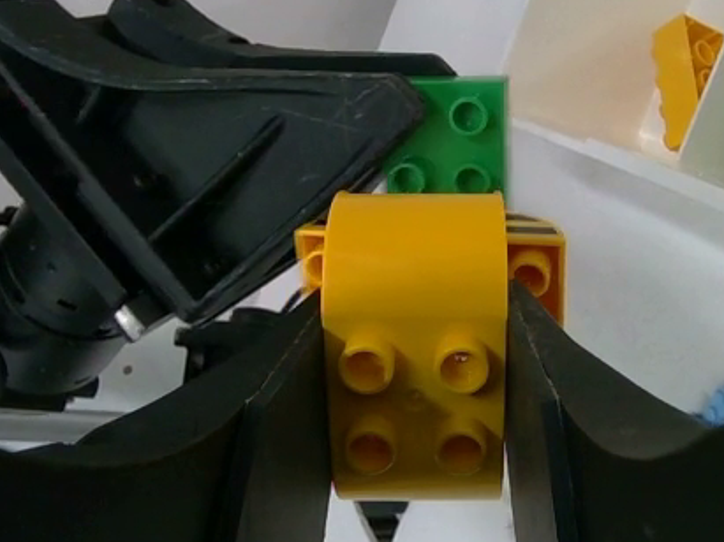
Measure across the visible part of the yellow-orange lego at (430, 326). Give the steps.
True span ≈ 5.4 cm
Edges: (430, 196), (430, 497)
Apparent span = 497 − 196 = 301 px
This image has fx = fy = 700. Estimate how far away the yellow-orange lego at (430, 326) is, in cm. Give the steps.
Distance from the camera = focal length × true span ÷ apparent span = 700 × 5.4 ÷ 301 = 12.6 cm
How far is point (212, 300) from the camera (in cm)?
18.2
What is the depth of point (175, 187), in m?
0.187
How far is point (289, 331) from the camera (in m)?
0.113
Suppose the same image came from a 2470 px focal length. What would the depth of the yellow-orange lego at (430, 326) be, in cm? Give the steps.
Distance from the camera = focal length × true span ÷ apparent span = 2470 × 5.4 ÷ 301 = 44.3 cm
